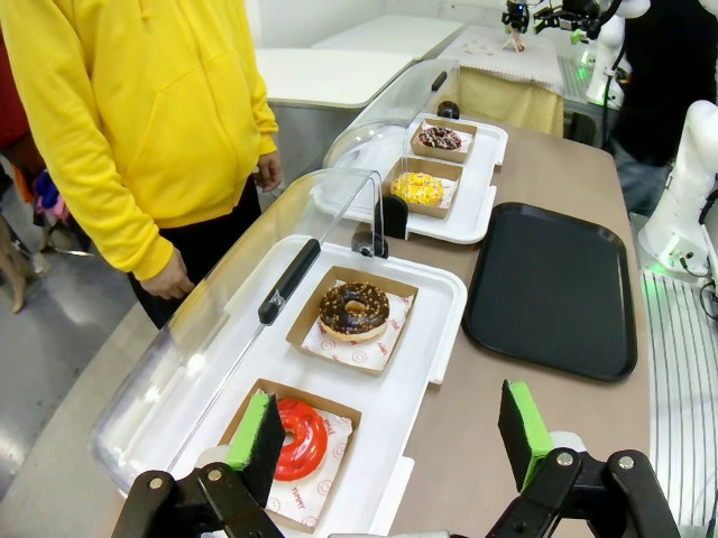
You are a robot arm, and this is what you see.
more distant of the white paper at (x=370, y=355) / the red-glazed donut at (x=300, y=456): the white paper
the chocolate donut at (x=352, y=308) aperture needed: 89 millimetres
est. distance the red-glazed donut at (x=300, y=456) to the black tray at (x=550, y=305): 411 millimetres
